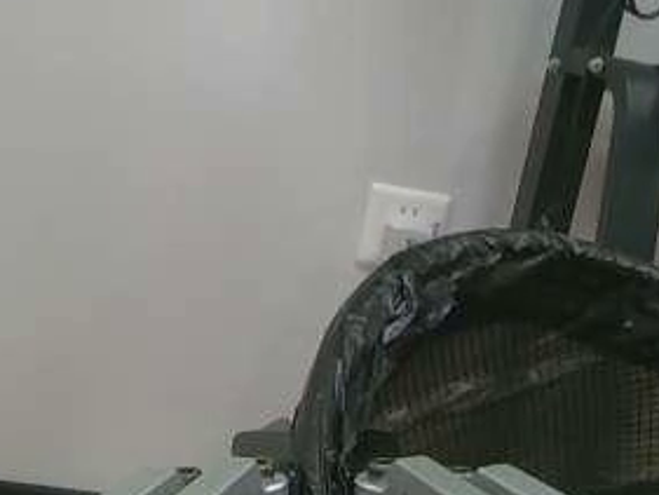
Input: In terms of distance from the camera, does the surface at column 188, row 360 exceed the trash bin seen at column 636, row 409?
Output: yes
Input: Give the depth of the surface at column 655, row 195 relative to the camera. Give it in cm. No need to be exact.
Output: Approximately 69 centimetres.
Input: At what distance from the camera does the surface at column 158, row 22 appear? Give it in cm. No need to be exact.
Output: 87 centimetres or so.
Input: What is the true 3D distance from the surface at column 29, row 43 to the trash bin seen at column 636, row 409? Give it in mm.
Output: Best guess: 717 millimetres.
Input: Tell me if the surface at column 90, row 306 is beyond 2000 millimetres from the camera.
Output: no
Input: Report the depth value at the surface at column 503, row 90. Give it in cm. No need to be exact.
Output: Somewhere near 94 centimetres.
